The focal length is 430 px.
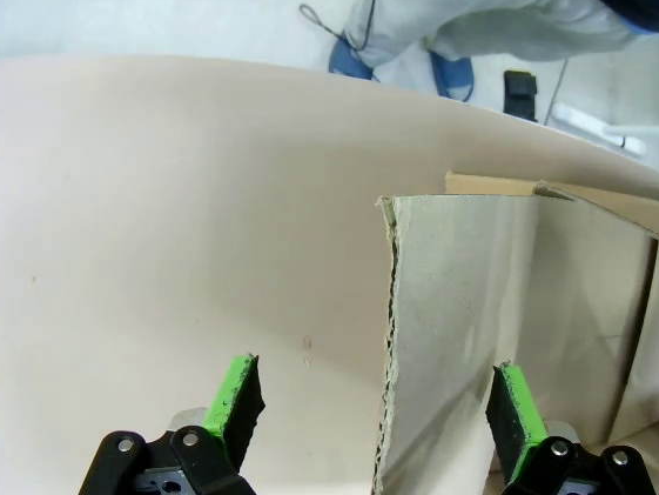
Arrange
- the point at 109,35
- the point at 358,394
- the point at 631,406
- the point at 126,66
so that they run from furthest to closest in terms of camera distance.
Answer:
the point at 109,35 → the point at 631,406 → the point at 358,394 → the point at 126,66

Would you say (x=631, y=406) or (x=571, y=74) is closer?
(x=631, y=406)

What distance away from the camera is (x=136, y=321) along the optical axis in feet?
0.84

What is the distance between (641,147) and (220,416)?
174.4 cm

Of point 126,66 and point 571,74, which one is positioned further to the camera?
point 571,74

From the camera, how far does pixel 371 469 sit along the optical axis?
1.005 feet

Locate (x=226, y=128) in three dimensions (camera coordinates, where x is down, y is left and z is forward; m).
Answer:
(-0.072, 0.062, 0.246)

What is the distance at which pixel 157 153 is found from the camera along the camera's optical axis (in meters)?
0.24

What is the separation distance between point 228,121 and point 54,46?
3.596ft

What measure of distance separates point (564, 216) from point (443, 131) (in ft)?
0.37

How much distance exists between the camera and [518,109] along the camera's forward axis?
1.16 m

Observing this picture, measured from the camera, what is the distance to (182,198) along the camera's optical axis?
0.25 meters

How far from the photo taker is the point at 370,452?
30.3 centimetres

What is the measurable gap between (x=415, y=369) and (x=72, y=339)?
24.6 cm

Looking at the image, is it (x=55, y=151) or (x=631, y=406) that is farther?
(x=631, y=406)

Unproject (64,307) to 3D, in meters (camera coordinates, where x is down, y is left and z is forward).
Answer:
(0.038, 0.178, 0.246)

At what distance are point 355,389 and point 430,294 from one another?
0.20 meters

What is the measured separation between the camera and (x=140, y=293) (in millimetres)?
254

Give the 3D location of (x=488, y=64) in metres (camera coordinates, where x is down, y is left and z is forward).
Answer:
(-0.553, -0.469, 1.135)

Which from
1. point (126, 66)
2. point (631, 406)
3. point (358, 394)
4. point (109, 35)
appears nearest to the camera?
point (126, 66)

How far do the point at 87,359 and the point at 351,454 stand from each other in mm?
207

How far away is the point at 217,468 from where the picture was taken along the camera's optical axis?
0.280 feet

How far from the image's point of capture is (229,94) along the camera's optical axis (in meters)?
0.24
